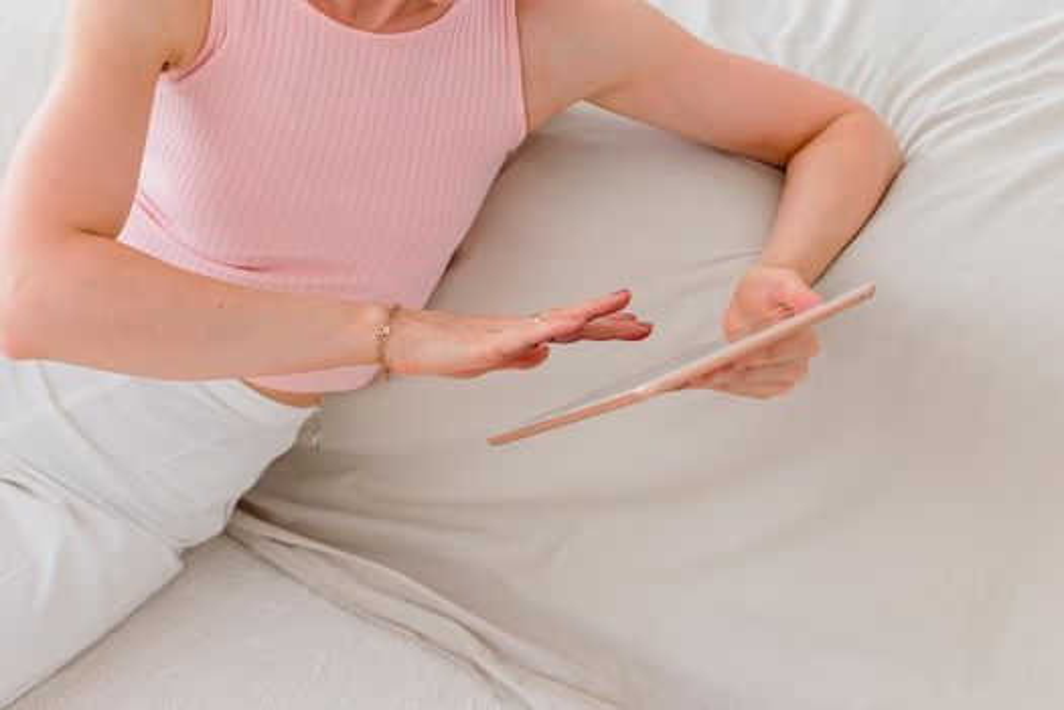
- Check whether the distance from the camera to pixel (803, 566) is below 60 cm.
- No
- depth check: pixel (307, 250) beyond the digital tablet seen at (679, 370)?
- Yes
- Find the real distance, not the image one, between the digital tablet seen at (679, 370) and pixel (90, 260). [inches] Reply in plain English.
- In the real scene, the digital tablet seen at (679, 370) and pixel (90, 260) are separated by 13.8 in, point to point.
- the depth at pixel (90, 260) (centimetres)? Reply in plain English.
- The estimated depth of pixel (90, 260) from the camera is 113.0 cm.
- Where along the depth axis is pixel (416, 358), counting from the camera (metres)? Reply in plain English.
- Relative to the camera, pixel (416, 358) sits at a depth of 1.148 m.
